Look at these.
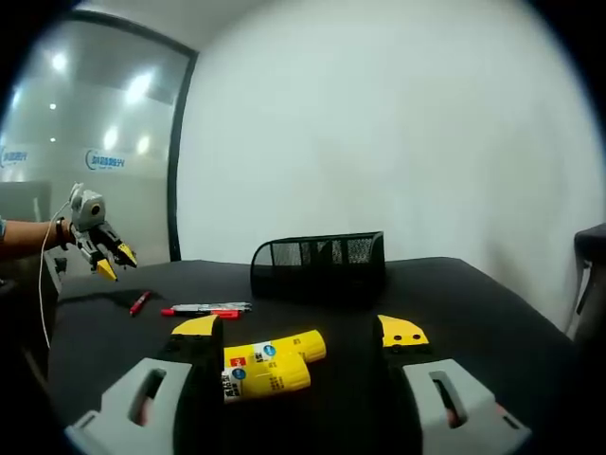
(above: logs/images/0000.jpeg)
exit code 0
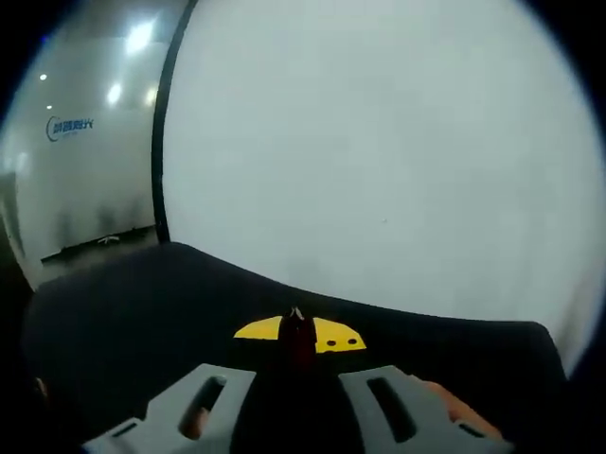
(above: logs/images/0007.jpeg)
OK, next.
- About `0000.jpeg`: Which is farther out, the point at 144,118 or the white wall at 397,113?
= point at 144,118
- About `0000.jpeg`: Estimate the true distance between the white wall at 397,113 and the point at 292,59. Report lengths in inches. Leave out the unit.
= 20.7
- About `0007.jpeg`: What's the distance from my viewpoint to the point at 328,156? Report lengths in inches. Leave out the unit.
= 12.7
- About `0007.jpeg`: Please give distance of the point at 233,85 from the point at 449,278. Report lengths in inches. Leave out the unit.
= 24.4
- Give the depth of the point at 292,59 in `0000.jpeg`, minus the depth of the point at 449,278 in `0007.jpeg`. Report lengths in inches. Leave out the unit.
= 15.4
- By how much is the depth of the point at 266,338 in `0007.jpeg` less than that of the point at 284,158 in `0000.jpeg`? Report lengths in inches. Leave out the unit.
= 23.2
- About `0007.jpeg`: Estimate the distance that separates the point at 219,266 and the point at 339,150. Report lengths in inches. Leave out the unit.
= 16.2
